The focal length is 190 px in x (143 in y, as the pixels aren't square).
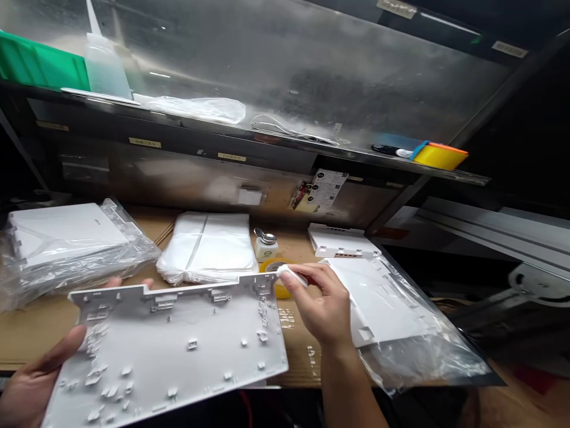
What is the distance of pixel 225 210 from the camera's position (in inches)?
25.13

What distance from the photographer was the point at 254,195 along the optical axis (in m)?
0.592

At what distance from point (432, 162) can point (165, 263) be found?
2.188 ft

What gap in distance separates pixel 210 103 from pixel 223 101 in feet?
0.082

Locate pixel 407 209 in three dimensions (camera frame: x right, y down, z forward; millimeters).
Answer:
(554, -26, 881)

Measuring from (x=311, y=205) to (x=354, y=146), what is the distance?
0.261m

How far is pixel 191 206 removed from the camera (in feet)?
2.057

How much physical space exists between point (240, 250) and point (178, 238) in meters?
0.166

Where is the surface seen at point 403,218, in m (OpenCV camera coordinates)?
(0.550, 0.032, 0.902)

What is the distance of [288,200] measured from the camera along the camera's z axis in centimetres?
64.5

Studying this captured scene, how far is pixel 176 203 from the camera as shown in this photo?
62.0 cm

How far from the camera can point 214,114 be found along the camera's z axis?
1.151ft

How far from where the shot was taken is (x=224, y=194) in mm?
640

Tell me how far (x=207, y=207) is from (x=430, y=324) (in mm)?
696

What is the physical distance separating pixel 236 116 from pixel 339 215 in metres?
0.531

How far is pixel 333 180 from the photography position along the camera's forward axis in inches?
23.08

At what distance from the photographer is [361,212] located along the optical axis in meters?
0.737

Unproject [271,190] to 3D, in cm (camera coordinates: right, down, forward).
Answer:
(-4.8, -10.3, 61.5)
